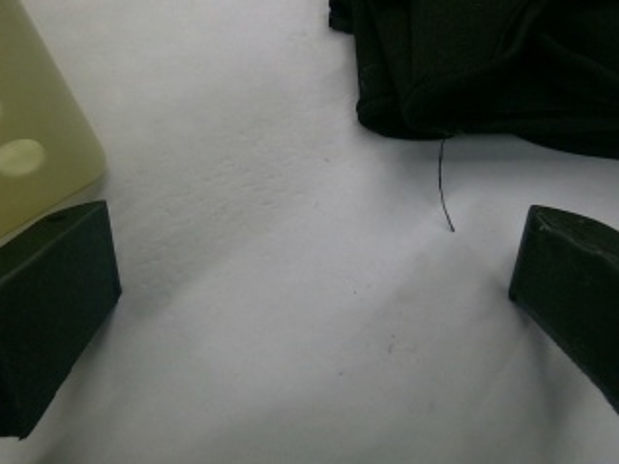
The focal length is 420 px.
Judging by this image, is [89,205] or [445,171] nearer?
[89,205]

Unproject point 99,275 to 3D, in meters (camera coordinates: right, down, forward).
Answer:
(-0.040, 0.008, 0.078)

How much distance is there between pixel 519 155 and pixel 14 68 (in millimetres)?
118

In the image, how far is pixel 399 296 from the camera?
9.8cm

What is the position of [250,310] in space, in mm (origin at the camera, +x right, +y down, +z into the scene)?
(-13, 18, 94)

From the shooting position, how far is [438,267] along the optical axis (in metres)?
0.101

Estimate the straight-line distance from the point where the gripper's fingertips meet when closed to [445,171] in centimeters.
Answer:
3.7

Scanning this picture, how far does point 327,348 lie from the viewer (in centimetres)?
9.1

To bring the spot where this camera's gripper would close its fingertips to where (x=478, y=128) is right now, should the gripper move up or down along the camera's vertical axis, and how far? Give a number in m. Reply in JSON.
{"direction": "up", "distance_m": 0.027}

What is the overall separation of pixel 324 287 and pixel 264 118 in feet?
0.165

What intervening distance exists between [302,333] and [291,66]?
7.8cm

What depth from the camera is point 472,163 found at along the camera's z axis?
0.377 feet

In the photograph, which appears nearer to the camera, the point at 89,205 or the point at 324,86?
the point at 89,205

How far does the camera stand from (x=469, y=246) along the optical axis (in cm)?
10.5

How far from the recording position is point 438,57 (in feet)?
0.284

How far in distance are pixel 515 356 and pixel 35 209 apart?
4.46 inches

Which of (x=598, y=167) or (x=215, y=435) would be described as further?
(x=598, y=167)

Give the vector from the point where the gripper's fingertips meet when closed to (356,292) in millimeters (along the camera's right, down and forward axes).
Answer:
(7, 12, -15)

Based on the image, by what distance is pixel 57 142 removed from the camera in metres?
0.085

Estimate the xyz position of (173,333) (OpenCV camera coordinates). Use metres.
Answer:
(-0.030, 0.022, 0.090)

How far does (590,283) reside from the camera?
0.067m

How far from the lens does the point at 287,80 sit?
0.400 ft

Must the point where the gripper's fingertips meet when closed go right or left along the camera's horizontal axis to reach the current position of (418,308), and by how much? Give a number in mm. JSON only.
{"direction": "right", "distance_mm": 21}

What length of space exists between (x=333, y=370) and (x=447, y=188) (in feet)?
0.181

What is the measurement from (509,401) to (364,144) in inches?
2.76
